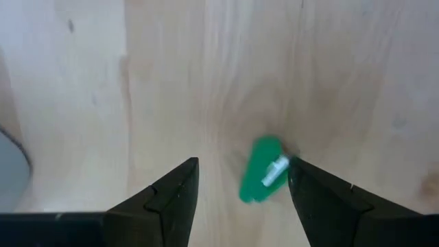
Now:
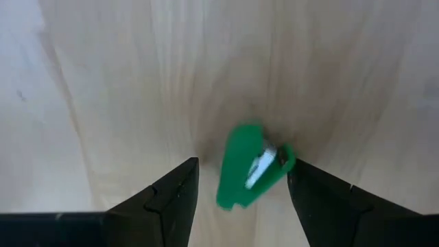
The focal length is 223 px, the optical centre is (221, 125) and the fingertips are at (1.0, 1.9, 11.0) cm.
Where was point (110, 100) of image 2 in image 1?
[161, 110]
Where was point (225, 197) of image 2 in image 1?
[246, 193]
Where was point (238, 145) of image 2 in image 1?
[256, 151]
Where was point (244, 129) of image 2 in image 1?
[262, 140]
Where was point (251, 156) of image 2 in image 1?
[268, 160]
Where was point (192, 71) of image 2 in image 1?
[226, 94]
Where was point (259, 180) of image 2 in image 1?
[275, 180]
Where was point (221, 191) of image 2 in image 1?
[243, 188]
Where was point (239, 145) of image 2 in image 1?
[257, 151]
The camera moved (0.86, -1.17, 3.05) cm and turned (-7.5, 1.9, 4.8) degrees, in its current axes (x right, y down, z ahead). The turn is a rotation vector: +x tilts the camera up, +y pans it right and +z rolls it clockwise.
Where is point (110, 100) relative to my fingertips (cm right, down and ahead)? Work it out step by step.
Match in image 1: (161, 110)
Lens distortion: small
With the camera's turn undone = (161, 110) rotated by (7.5, -1.9, -4.8) degrees = (150, 86)
Parallax in x = 150 − 110 = 40 px
Pixels from centre = 150 − 221 = -71 px
Depth = (focal length × move right − pixels from centre × move ahead) / parallax = (223 × 0.86 − (-71) × 3.05) / 40 = (191.78 − (-216.55)) / 40 = 408.33 / 40 = 10.2 cm
Right of the camera = (x − centre x) × depth / focal length = (110 − 221) × 10.2 / 223 = -5.1 cm
Down from the camera = (y − centre y) × depth / focal length = (100 − 125) × 10.2 / 223 = -1.1 cm
Offset = (right, down, depth) − fingertips = (-5.1, -1.1, 10.2) − (1.0, 1.9, 11.0) = (-6.1, -3.0, -0.8) cm
Between the fingers? no
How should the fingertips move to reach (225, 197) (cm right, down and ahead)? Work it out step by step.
Match in image 1: (246, 193)
Lens distortion: small
With the camera's turn undone = (246, 193) rotated by (7.5, -1.9, -4.8) degrees = (242, 160)
Parallax in y = 160 − 197 = -37 px
Pixels from centre = 160 − 125 = 35 px
Depth = (focal length × move down − pixels from centre × move ahead) / parallax = (223 × (-1.17) − 35 × 3.05) / (-37) = (-260.91 − 106.75) / (-37) = -367.66 / (-37) = 9.9 cm
Right of the camera = (x − centre x) × depth / focal length = (225 − 221) × 9.9 / 223 = 0.2 cm
Down from the camera = (y − centre y) × depth / focal length = (197 − 125) × 9.9 / 223 = 3.2 cm
Offset = (right, down, depth) − fingertips = (0.2, 3.2, 9.9) − (1.0, 1.9, 11.0) = (-0.8, 1.3, -1.1) cm
Between the fingers? yes
